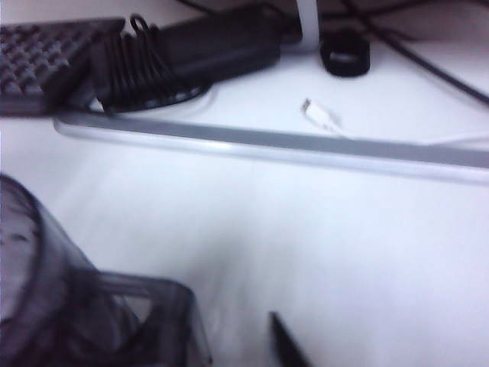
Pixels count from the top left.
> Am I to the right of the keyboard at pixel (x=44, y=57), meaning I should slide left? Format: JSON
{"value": true}
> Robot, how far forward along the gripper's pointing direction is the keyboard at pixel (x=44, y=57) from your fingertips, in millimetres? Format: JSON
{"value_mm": 239}
